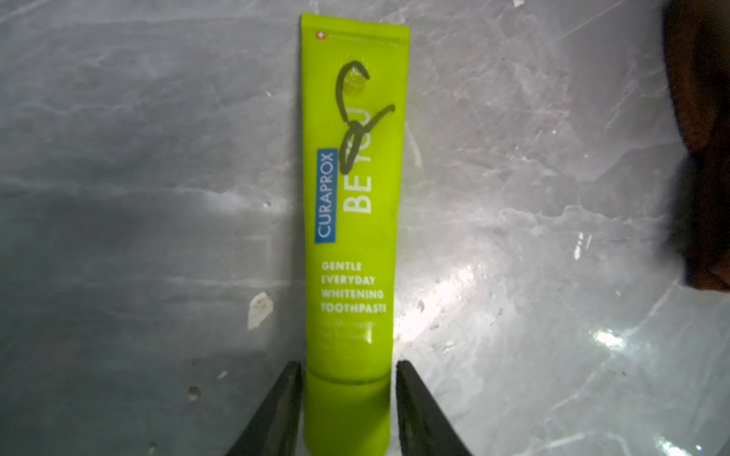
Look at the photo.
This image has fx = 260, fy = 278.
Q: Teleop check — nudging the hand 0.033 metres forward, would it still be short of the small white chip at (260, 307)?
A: No.
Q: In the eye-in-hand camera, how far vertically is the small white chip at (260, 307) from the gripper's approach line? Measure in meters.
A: Up: 0.018 metres.
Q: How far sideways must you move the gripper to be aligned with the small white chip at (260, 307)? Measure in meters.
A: Left: 0.036 metres.
